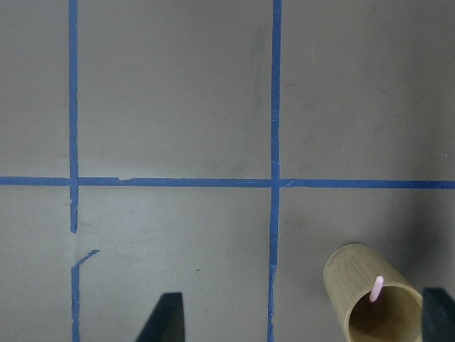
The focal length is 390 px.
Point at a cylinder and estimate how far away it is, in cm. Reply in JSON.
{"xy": [382, 328], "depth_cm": 42.9}
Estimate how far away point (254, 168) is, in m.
0.48
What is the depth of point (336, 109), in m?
0.48
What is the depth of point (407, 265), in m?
0.49
